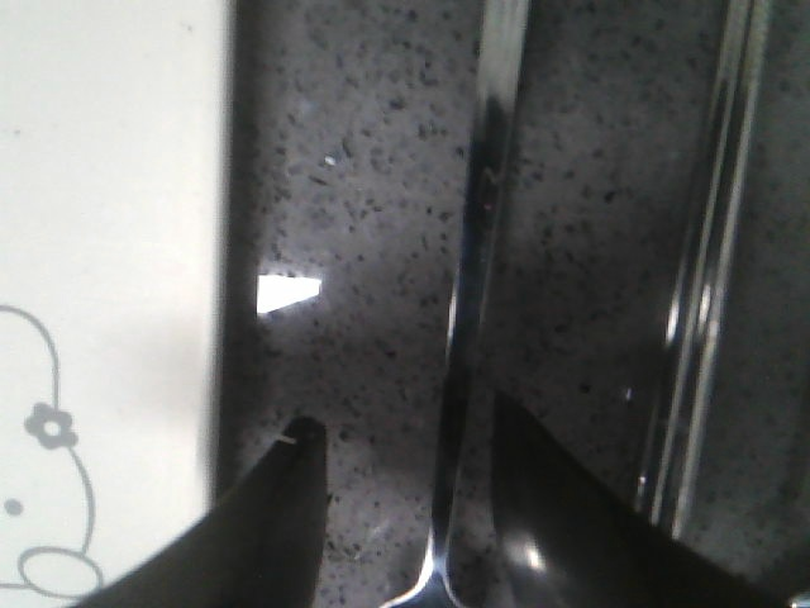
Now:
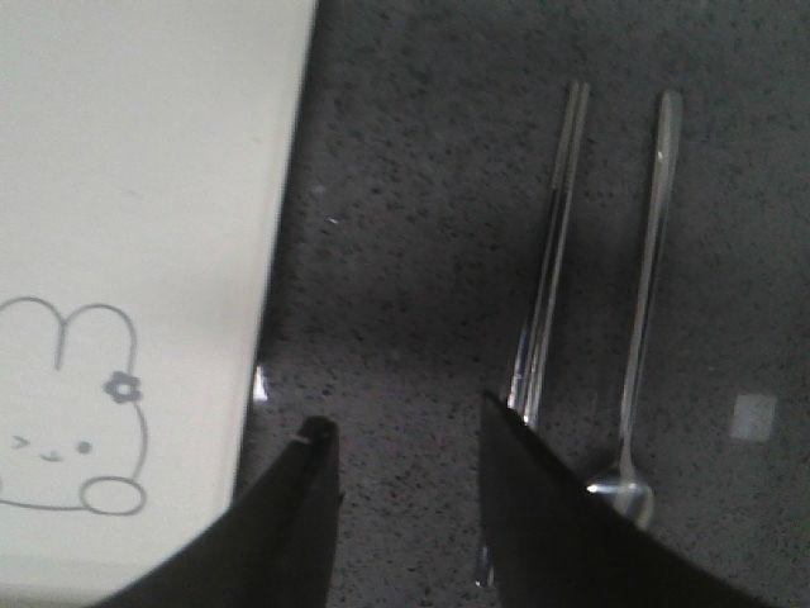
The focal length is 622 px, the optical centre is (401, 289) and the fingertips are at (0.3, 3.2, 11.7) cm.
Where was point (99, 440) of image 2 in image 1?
[31, 497]
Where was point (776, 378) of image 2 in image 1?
out of view
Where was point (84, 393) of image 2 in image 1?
[1, 433]
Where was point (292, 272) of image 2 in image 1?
[274, 250]
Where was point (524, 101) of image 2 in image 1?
out of view
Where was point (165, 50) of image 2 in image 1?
out of view
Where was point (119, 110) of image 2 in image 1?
out of view
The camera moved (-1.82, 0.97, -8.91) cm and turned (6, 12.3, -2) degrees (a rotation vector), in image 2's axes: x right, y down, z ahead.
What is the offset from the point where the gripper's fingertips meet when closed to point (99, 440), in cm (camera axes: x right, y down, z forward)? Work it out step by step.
Same point in image 1: (31, 497)
Lens distortion: small
Corrected for the turn = (31, 497) rotated by (-6, -12.3, 2) degrees = (-215, 600)
Shift in x = -215 − 99 = -314 px
Pixels from centre = -215 − 401 = -616 px
Depth = (focal length × move right − pixels from centre × move ahead) / shift = (622 × (-1.82) − (-616) × (-8.91)) / (-314) = (-1132.04 − 5488.56) / (-314) = -6620.6 / (-314) = 21.1 cm
Right of the camera = (x − centre x) × depth / focal length = (99 − 401) × 21.1 / 622 = -10.2 cm
Down from the camera = (y − centre y) × depth / focal length = (440 − 289) × 21.1 / 622 = 5.1 cm
Offset = (right, down, depth) − fingertips = (-10.2, 5.1, 21.1) − (0.3, 3.2, 11.7) = (-10.5, 1.9, 9.4) cm
Between the fingers? no
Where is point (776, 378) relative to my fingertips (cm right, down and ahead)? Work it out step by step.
Same point in image 1: out of view, so can't triangulate
Depth by eye ≈ 24.7 cm
Right of the camera ≈ 14.7 cm
Down from the camera ≈ 3.5 cm
Offset = (right, down, depth) − fingertips = (14.7, 3.5, 24.7) − (0.3, 3.2, 11.7) = (14.4, 0.3, 13.0) cm
Between the fingers? no
